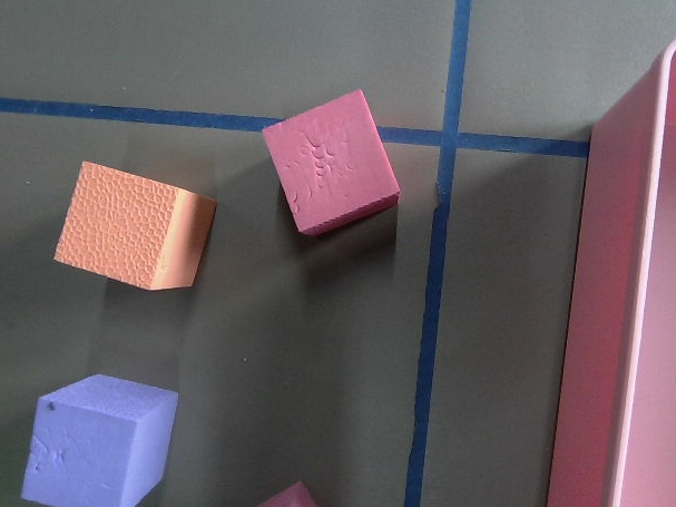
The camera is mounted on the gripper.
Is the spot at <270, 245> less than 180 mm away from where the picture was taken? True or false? false
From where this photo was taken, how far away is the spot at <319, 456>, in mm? Close to 339 mm.
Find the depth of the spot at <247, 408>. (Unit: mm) I'd estimate 345 mm.
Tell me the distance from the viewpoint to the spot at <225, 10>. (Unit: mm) About 349 mm from the camera.
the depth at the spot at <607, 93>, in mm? Somewhere near 323 mm.
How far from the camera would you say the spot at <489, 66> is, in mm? Looks like 330 mm.
